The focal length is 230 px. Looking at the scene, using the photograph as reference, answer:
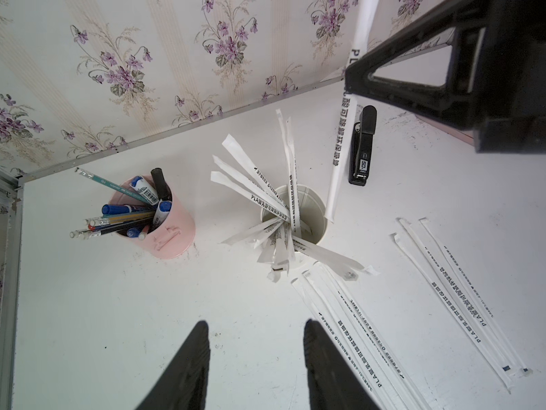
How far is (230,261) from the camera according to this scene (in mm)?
399

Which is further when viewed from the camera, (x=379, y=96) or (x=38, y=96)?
(x=38, y=96)

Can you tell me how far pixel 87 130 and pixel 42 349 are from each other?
1.240 feet

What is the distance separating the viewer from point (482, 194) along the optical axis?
467 mm

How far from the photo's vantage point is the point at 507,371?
34.9 centimetres

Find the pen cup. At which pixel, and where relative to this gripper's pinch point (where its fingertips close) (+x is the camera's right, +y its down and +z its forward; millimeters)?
(175, 231), offset (-140, -13, 240)

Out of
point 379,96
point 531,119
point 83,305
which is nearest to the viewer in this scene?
point 531,119

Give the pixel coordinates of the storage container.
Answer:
(315, 209)

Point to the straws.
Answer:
[268,205]

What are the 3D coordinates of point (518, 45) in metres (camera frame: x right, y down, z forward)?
(0.107, -0.065, 0.105)

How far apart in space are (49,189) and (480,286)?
811 mm

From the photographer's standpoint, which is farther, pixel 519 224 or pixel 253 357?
pixel 519 224

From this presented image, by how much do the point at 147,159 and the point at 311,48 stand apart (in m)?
0.442

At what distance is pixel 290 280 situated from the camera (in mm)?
390

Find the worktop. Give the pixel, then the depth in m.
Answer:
(116, 301), 0.366 m

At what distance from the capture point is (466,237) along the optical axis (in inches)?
16.91

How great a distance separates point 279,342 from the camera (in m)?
0.352

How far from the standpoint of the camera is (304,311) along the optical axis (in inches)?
14.61

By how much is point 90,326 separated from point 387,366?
17.96 inches

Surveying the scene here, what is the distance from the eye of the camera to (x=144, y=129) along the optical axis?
514mm

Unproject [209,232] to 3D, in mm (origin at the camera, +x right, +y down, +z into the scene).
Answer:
(-118, 48, 419)
